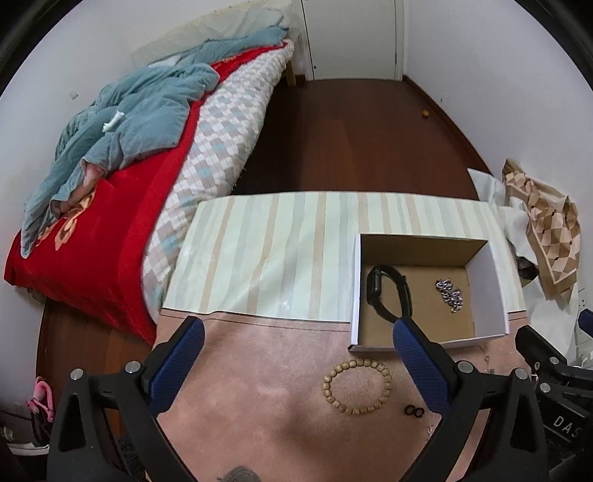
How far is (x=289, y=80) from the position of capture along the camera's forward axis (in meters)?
1.735

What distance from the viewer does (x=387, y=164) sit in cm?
103.3

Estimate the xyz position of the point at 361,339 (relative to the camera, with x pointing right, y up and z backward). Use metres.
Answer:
(0.077, -0.115, -0.249)

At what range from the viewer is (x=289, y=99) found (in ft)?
5.190

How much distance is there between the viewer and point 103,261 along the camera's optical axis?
0.308 metres

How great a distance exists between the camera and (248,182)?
3.547ft

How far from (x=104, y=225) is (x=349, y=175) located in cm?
95.5

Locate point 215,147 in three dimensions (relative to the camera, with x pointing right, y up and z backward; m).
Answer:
(-0.190, 0.220, -0.490)

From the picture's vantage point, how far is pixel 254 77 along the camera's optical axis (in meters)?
0.776

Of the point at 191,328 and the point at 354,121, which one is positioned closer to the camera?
the point at 191,328

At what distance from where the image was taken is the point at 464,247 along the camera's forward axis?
0.236m

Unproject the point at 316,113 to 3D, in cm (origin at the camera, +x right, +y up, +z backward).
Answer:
(13.2, 86.4, -139.2)

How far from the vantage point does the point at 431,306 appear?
25.3cm

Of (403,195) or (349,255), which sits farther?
(403,195)

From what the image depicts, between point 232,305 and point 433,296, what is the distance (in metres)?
0.264

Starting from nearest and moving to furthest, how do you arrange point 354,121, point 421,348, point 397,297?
point 421,348 < point 397,297 < point 354,121

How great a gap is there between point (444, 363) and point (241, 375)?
9.78 inches

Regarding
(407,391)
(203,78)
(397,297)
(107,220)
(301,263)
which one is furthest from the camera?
(203,78)

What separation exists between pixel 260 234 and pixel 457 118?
147.9 cm

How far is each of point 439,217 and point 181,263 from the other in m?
0.423

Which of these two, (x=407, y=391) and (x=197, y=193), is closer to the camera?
(x=407, y=391)

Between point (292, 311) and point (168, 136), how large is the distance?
495 millimetres

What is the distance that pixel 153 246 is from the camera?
329 millimetres
